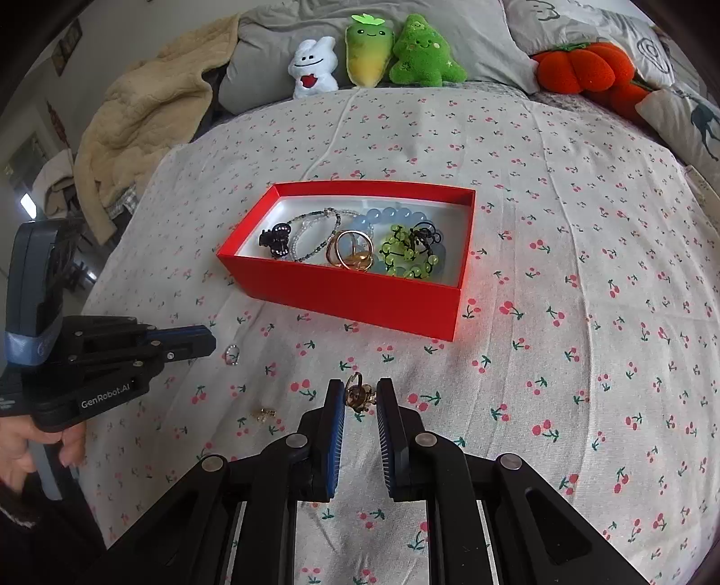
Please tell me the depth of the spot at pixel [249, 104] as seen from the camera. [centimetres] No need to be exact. Depth: 60 centimetres.
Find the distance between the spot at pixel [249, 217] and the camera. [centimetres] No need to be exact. About 21 centimetres.
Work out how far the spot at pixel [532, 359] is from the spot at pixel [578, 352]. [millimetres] Roughly 38 millimetres in a straight line.
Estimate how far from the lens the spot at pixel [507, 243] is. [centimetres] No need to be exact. The depth is 20 centimetres.
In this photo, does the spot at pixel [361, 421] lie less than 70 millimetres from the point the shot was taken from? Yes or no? No
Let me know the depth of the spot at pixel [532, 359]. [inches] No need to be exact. Roughly 6 inches from the viewpoint.
